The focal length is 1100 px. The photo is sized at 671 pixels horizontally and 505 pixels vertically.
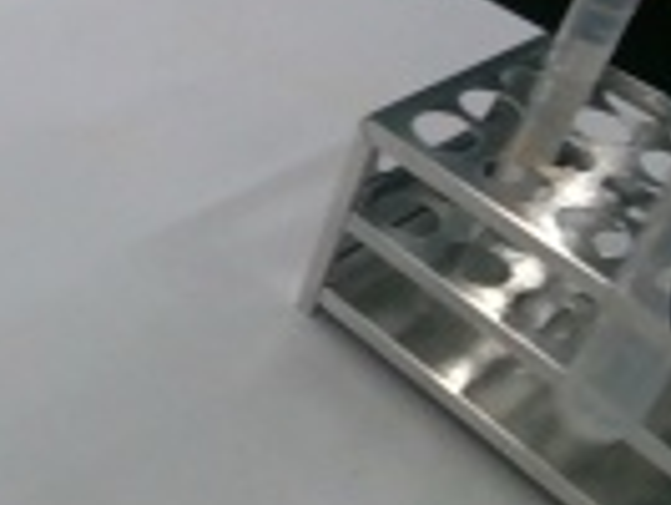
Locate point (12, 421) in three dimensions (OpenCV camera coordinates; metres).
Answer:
(-0.085, 0.045, 0.284)

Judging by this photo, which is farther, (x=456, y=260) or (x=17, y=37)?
(x=17, y=37)

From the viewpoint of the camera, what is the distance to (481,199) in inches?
11.50

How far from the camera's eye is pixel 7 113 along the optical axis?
380mm

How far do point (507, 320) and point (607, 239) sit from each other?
33mm

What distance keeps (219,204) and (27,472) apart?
0.13 m

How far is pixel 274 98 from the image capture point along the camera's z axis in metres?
0.44

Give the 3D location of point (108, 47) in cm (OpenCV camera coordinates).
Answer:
(-9.2, -8.3, 43.3)

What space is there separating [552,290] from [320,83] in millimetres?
174

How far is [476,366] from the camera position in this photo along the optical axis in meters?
0.33

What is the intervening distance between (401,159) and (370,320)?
5.6 cm

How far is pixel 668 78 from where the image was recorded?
117.2cm

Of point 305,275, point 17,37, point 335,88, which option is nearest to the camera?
point 305,275

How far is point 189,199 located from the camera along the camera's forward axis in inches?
14.74

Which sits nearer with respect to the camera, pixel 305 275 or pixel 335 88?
pixel 305 275

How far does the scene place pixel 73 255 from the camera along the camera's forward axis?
0.34 meters

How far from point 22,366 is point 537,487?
0.15 metres

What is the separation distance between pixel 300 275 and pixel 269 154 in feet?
0.21

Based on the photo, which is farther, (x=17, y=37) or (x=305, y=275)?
(x=17, y=37)

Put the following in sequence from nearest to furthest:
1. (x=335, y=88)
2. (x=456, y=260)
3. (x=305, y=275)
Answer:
1. (x=456, y=260)
2. (x=305, y=275)
3. (x=335, y=88)

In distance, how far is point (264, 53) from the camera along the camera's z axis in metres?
0.46

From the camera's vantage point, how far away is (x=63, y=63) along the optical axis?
41.6 centimetres

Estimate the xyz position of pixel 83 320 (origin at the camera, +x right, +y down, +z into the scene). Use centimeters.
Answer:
(-7.4, 2.0, 31.9)
